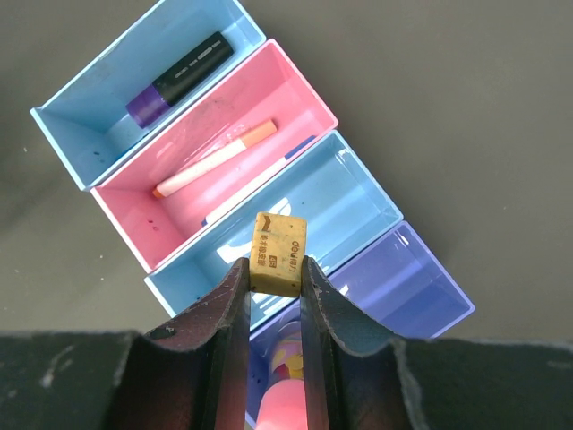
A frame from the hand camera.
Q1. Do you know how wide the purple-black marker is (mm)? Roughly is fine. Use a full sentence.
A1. The purple-black marker has a width of 25 mm.

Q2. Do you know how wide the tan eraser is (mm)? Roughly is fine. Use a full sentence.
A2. The tan eraser has a width of 21 mm.

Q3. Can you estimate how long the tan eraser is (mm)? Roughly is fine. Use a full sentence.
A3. The estimate for the length of the tan eraser is 33 mm.

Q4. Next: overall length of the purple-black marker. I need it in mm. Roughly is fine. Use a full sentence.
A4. At full length, the purple-black marker measures close to 105 mm.

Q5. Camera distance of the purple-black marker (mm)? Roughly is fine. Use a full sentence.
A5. The purple-black marker has a depth from the camera of 299 mm.

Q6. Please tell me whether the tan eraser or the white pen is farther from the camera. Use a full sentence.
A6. From the camera's viewpoint, the farther of the tan eraser and the white pen is the white pen.

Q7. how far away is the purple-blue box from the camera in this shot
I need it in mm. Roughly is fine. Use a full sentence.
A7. In camera coordinates, the purple-blue box has a depth of 292 mm.

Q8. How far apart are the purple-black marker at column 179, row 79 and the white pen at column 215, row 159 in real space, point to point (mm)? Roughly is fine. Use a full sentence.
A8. Measured point to point, the purple-black marker and the white pen are 75 mm apart.

